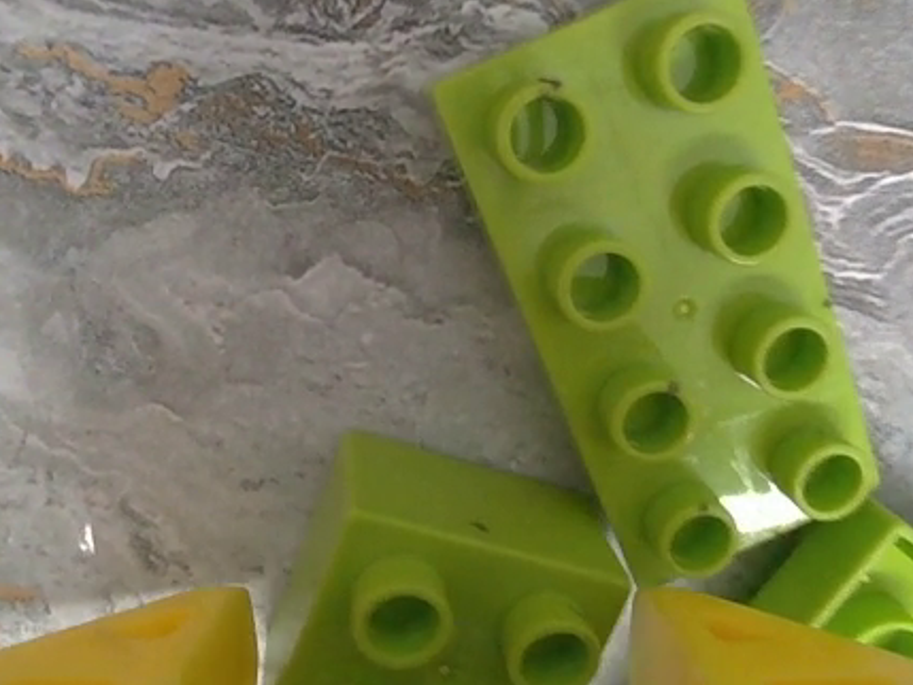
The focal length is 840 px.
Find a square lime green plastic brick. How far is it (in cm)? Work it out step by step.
Pixel: (620, 147)
Edge pixels: (536, 338), (809, 226)
Apparent size = sqrt((809 - 536)^2 + (338 - 226)^2) = 295 px
Real size ≈ 3.1 cm
Distance from the camera = focal length * real size / apparent size = 840 * 3.1 / 295 = 8.8 cm
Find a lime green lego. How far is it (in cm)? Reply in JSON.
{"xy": [867, 579], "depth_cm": 10.4}
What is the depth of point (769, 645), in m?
0.074
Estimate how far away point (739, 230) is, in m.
0.087
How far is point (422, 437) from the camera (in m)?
0.100
